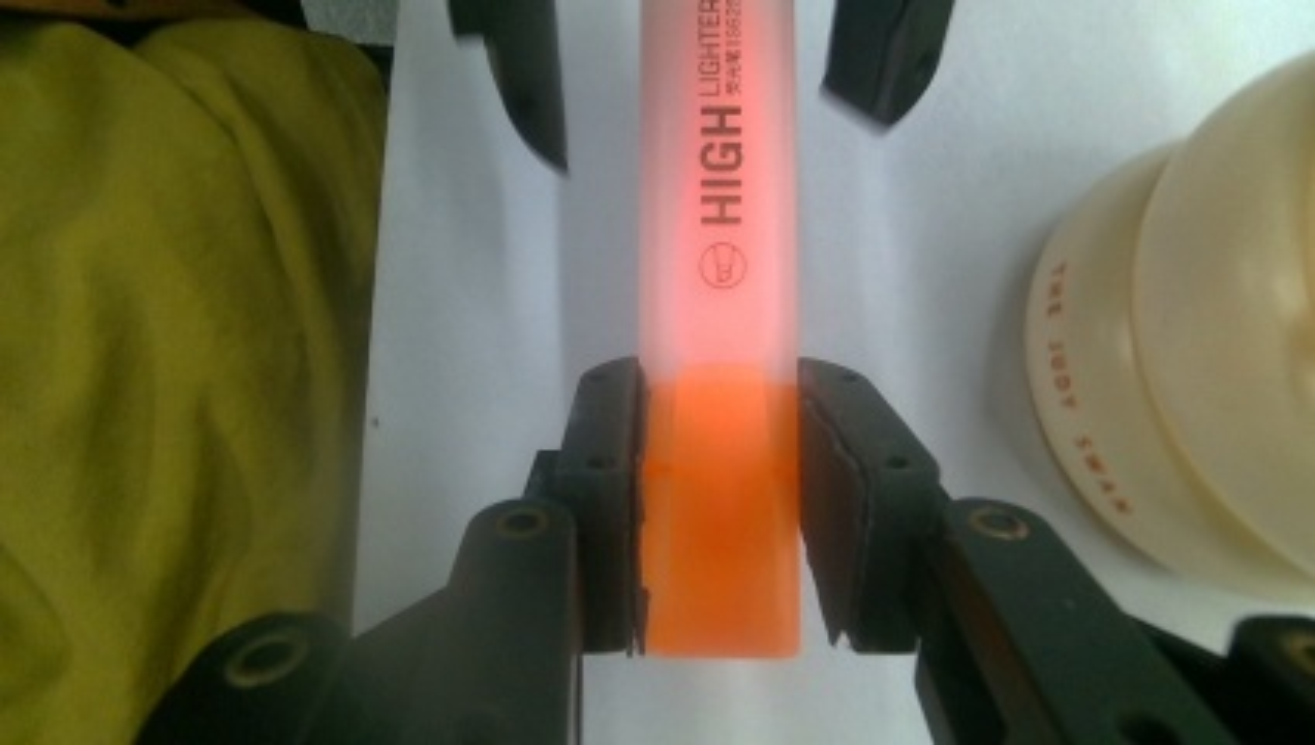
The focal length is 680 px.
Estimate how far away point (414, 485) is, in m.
0.14
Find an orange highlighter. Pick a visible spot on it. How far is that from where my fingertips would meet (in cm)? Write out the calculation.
Where the fingertips would meet: pixel (709, 411), depth ≈ 11.2 cm
Orange highlighter: pixel (717, 535), depth ≈ 7.9 cm
Ahead = object depth − fingertip depth = 7.9 − 11.2 = -3.3 cm
Right of the fingertips ≈ -0.2 cm
Down from the fingertips ≈ 1.3 cm
Straight-line distance = √(ahead² + right² + down²) = √((-3.3)² + (-0.2)² + 1.3²) = 3.6 cm
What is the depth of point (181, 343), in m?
0.20
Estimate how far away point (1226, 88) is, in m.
0.18
